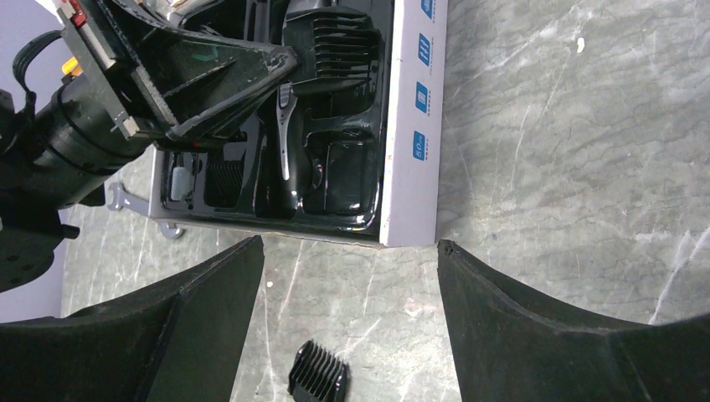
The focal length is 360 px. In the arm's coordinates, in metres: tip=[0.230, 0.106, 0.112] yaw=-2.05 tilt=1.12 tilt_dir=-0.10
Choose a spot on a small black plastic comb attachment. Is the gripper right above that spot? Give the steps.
Small black plastic comb attachment: at (319, 372)
Spot straight below the gripper: (452, 244)
Gap right in the image ~ -0.108 m
Gap up in the image ~ -0.098 m
Image right, in the arm's axes = (cos(yaw), sin(yaw)) = (cos(-2.05), sin(-2.05)) = (-0.461, -0.887)
Image up, in the arm's axes = (-sin(yaw), cos(yaw)) = (0.887, -0.461)
Move = gap right * image right + gap up * image up = -0.108 * (-0.461, -0.887) + (-0.098) * (0.887, -0.461) = (-0.037, 0.141) m
New position = tip + move = (0.230, 0.106) + (-0.037, 0.141) = (0.193, 0.247) m
Length of the move = sqrt((-0.037)**2 + 0.141**2) = 0.146 m
Lined up (within 0.02 m)? 0.146 >= 0.02, so no
